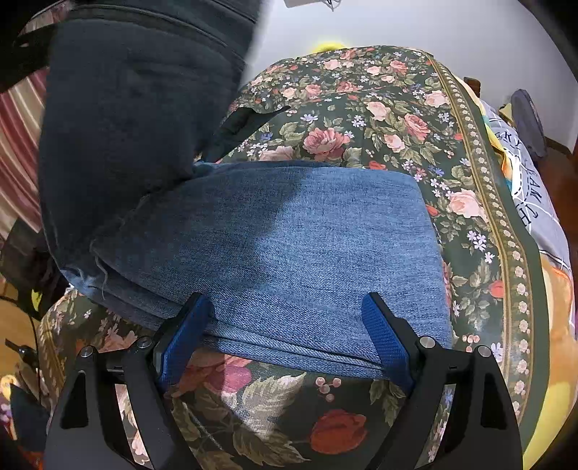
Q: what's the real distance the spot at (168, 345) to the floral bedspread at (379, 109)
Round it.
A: 39cm.
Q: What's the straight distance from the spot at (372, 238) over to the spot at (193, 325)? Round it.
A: 11cm.
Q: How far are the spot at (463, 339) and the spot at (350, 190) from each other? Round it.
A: 16cm.
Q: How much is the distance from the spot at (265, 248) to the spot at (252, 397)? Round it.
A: 8cm.
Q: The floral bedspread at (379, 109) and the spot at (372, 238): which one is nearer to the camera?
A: The spot at (372, 238).
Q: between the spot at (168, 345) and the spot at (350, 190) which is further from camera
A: The spot at (350, 190).
